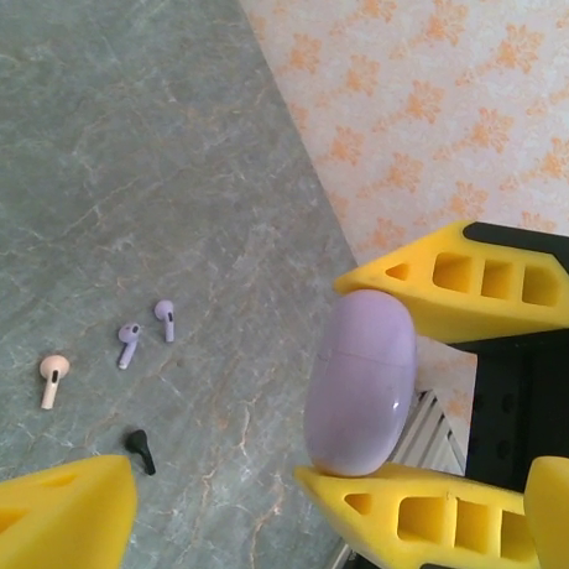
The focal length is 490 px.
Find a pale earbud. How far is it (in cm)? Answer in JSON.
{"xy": [55, 365], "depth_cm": 29.2}
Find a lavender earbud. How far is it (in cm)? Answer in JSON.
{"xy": [129, 333], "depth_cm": 34.3}
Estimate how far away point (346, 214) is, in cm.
72.6
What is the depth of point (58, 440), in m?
0.292
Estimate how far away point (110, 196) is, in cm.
37.8
